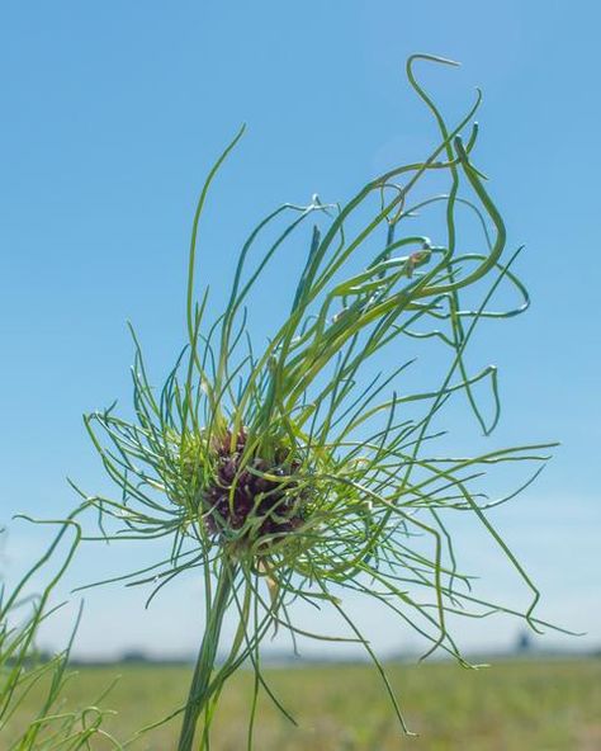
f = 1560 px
The dark purple floret @ <252, 492> and the green stem @ <206, 657> are 37 millimeters apart.
The green stem @ <206, 657> is roughly 3 millimeters across.
